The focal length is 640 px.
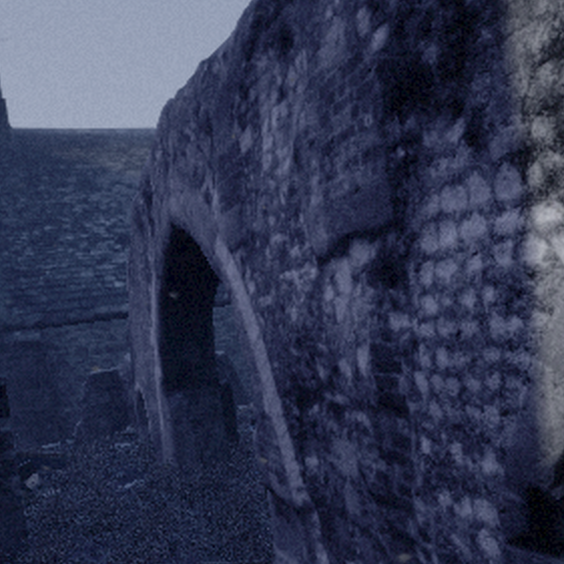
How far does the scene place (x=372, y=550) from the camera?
3567 millimetres

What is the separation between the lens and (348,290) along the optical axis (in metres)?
3.42

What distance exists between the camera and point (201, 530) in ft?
23.4

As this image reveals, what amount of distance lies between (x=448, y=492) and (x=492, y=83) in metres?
1.63

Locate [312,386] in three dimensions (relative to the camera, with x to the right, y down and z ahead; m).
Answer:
(0.20, 0.68, 4.09)

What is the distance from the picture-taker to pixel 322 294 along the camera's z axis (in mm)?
3691

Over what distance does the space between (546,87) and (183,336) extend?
775 cm

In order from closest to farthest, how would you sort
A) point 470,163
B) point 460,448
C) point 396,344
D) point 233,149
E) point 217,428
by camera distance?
point 470,163 → point 460,448 → point 396,344 → point 233,149 → point 217,428

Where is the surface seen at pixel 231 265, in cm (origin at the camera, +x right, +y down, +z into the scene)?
(-40, -11, 523)

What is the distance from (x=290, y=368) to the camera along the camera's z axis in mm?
4247

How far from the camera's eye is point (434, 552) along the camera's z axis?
2836mm

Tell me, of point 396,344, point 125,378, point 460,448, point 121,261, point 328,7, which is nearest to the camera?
point 460,448

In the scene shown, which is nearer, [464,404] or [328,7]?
[464,404]

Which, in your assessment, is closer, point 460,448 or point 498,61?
point 498,61

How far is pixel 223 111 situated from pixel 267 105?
0.90 m

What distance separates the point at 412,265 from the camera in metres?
2.81

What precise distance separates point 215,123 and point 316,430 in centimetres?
259

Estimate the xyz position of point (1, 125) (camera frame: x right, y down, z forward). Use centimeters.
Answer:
(-856, -467, 2057)

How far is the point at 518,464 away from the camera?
86.8 inches

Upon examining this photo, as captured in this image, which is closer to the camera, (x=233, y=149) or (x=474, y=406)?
(x=474, y=406)

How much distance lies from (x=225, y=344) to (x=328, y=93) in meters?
14.1

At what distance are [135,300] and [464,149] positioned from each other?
9.32 m

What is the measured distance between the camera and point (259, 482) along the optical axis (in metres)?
7.95
